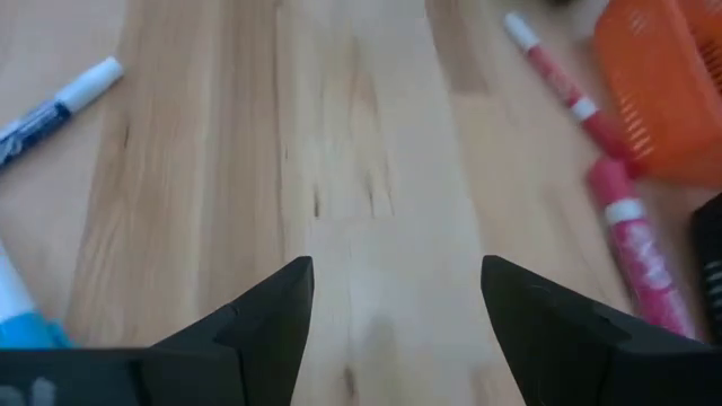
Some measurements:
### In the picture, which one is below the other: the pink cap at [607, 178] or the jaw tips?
the jaw tips

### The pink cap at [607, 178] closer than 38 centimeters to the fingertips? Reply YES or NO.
YES

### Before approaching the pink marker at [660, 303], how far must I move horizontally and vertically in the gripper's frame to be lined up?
right 13.5 centimeters, down 5.1 centimeters

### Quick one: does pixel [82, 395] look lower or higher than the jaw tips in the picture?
lower

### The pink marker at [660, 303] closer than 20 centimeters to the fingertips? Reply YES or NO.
YES

